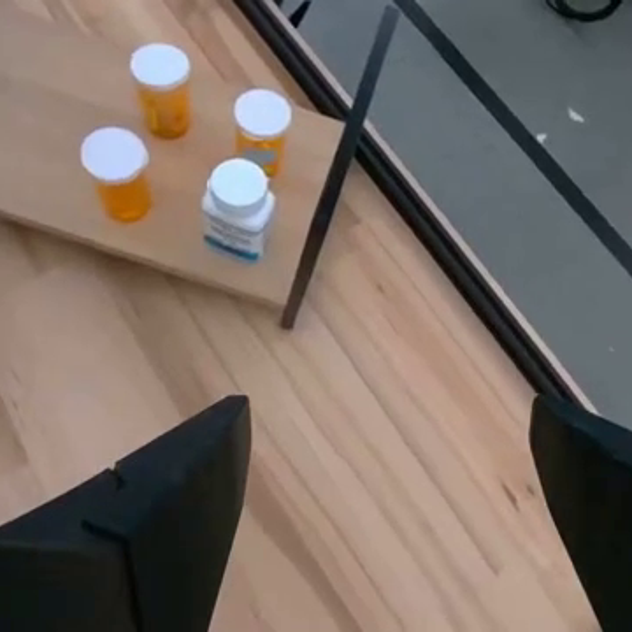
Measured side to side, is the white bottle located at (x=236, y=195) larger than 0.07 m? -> No.
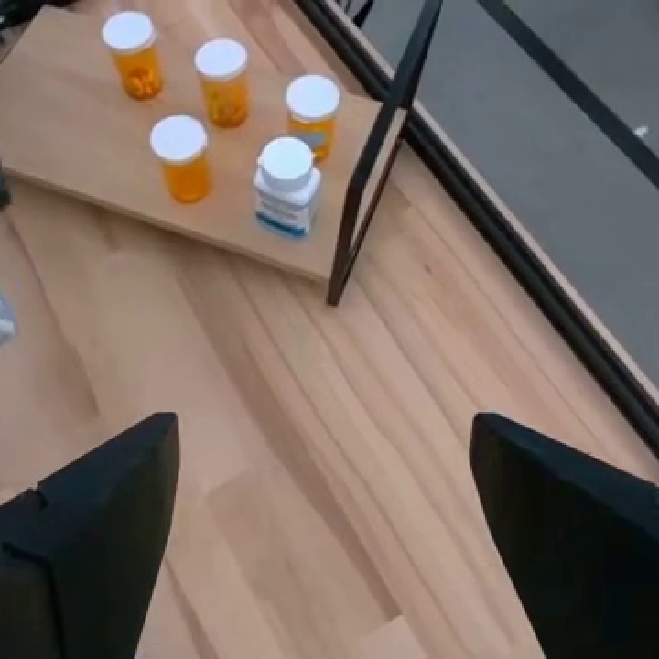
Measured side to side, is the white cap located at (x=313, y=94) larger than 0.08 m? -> No.
